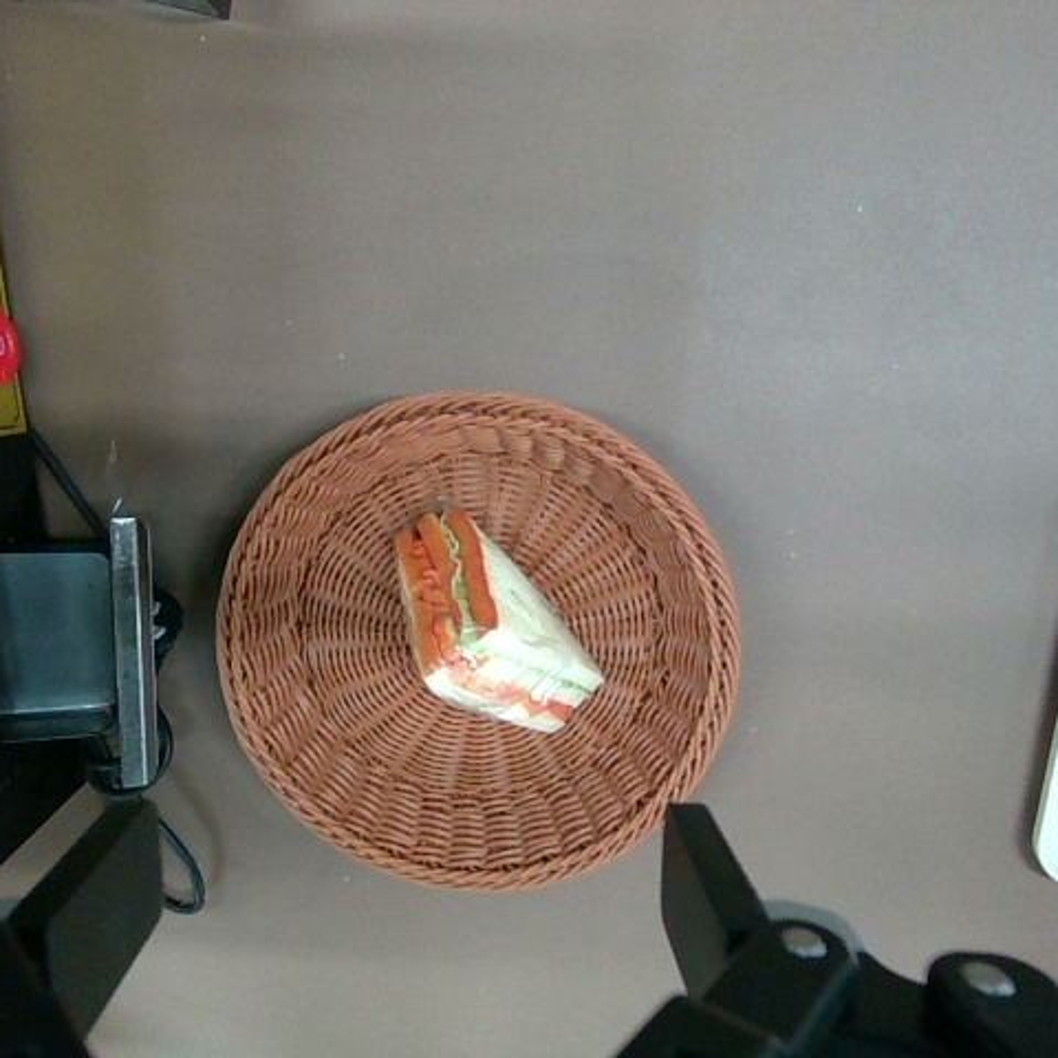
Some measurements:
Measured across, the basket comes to 29.0 centimetres.
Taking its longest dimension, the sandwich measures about 13.8 centimetres.
